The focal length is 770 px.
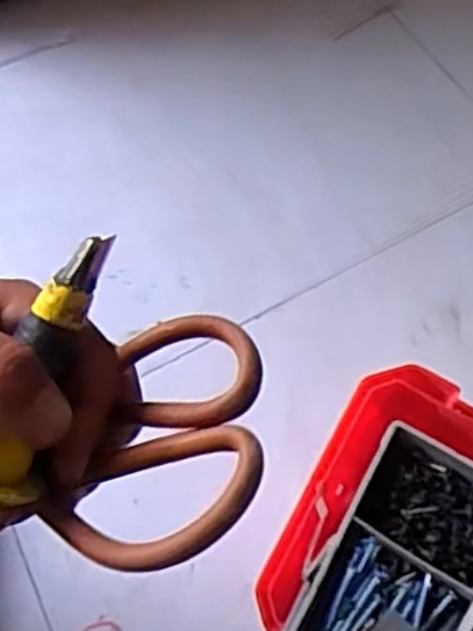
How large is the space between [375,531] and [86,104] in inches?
27.87

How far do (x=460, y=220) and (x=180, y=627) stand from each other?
22.52 inches

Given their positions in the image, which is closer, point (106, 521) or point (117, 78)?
point (106, 521)

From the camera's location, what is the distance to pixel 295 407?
0.91m

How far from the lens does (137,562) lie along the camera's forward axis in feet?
0.91

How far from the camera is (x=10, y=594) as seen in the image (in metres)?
0.86

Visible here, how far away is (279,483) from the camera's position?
2.899ft

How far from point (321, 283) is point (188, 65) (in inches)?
15.52

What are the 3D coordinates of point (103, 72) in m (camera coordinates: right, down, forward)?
(-0.194, -0.355, 1.074)

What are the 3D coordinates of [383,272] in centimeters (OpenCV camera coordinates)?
(18.2, -5.8, 97.0)

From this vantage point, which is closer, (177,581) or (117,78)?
(177,581)

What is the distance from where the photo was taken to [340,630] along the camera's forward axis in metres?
0.56

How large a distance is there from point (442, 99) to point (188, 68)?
0.37 meters

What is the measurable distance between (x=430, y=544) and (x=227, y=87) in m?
0.71

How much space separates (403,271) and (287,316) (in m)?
0.16

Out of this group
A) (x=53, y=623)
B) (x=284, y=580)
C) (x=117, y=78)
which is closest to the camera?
(x=284, y=580)

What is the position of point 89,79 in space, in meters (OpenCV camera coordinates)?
(-0.213, -0.340, 1.060)

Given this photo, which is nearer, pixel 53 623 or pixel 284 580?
pixel 284 580

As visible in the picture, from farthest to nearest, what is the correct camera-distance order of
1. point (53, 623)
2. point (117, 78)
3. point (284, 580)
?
point (117, 78), point (53, 623), point (284, 580)

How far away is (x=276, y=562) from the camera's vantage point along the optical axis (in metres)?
0.72

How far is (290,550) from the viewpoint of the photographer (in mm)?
719

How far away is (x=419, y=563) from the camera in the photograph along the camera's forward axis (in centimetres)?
57.8

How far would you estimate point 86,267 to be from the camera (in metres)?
0.29
